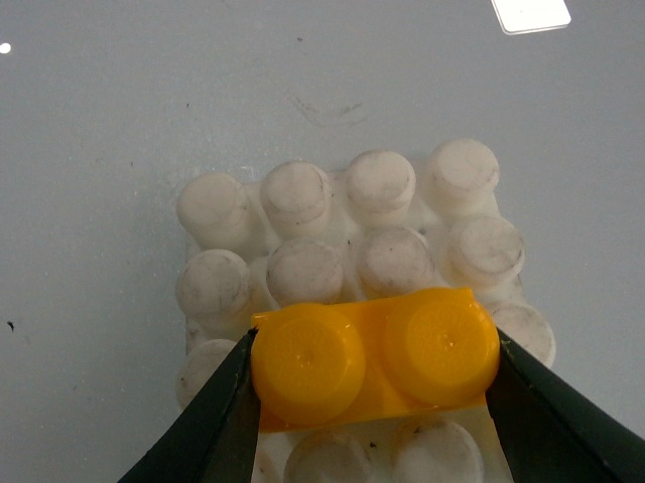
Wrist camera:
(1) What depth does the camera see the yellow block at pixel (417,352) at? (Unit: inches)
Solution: 3.3 inches
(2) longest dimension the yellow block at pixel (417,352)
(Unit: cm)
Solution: 5.3 centimeters
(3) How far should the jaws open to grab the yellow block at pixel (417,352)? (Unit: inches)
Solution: 1.0 inches
